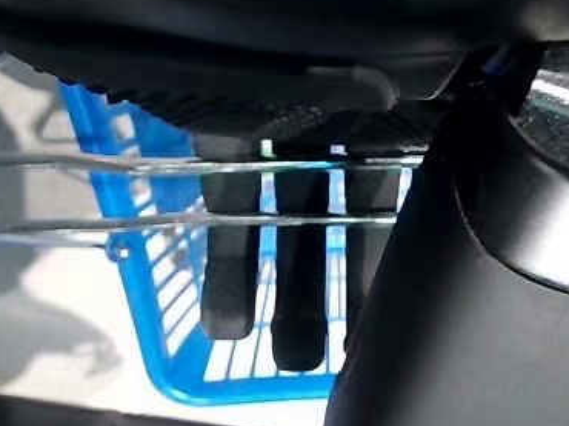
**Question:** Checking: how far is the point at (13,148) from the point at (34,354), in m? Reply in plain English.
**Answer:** A straight line from the point at (13,148) to the point at (34,354) would be 0.271 m long.

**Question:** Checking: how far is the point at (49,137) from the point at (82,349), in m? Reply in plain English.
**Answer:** A straight line from the point at (49,137) to the point at (82,349) would be 0.282 m long.

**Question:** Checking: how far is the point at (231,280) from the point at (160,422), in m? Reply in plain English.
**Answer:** A straight line from the point at (231,280) to the point at (160,422) would be 0.684 m long.

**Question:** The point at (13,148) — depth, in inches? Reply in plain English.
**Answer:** The point at (13,148) lies at roughly 22.6 in from the camera.

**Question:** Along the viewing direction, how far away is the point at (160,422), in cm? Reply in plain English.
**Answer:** The range from the camera to the point at (160,422) is 74.3 cm.

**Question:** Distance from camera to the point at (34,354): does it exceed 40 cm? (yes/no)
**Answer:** yes

